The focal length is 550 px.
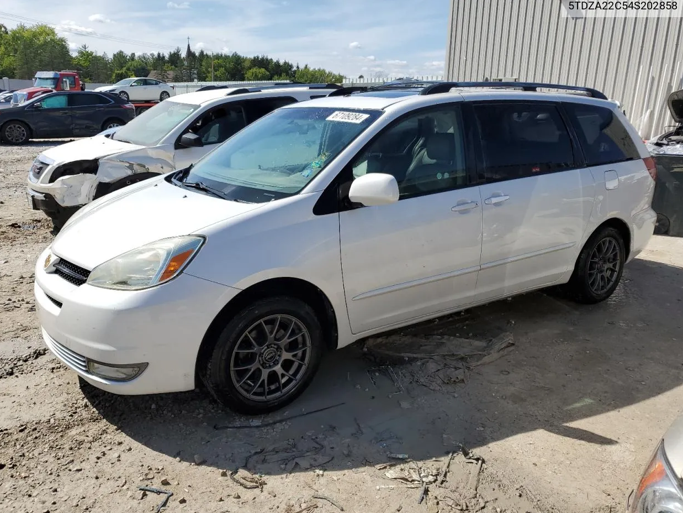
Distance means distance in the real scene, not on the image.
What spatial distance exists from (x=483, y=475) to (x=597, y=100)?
11.5 feet

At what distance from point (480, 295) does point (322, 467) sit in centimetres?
180

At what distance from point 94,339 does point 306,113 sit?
2.16m

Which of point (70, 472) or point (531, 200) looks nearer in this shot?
point (70, 472)

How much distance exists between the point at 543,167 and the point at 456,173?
0.88 metres

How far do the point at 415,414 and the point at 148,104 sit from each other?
2649 cm

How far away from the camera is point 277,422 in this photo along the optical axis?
10.2 ft

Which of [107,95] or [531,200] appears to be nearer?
[531,200]

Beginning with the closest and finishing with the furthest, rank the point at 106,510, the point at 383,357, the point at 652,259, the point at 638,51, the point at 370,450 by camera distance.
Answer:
the point at 106,510, the point at 370,450, the point at 383,357, the point at 652,259, the point at 638,51

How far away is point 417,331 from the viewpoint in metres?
4.24

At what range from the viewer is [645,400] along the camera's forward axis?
3497 millimetres

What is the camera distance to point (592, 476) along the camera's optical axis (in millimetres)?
2762

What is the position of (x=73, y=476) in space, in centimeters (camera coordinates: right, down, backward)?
(-130, 107, -265)

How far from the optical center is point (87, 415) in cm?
312

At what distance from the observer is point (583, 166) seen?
4.39 meters

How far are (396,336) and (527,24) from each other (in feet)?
34.6

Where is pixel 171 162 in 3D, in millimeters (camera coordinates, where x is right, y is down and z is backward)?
(-2041, -1127, -6554)

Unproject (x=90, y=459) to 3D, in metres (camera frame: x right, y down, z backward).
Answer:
(-1.28, 1.03, -2.78)

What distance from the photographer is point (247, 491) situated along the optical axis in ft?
8.49

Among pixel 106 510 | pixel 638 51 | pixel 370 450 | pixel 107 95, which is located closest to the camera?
pixel 106 510

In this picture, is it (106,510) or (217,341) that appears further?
(217,341)

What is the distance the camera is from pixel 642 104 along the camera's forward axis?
10.5 meters

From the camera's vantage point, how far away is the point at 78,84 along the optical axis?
25204 millimetres
